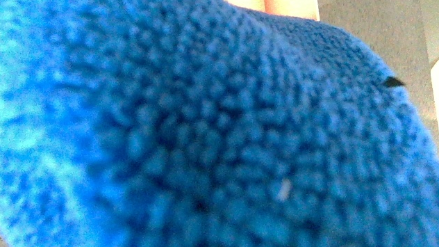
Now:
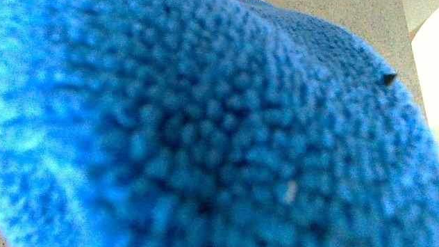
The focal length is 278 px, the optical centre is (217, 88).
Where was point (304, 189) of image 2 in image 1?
moved
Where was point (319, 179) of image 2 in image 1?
moved
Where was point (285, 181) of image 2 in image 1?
moved
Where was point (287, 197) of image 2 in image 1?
moved
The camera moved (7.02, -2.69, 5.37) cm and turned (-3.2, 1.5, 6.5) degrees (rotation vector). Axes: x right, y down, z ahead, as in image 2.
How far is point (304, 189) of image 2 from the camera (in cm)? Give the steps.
In image 1: it moved, so can't triangulate
Estimated depth ≈ 5.5 cm
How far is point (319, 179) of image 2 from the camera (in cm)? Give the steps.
In image 1: it moved, so can't triangulate
Estimated depth ≈ 5.6 cm
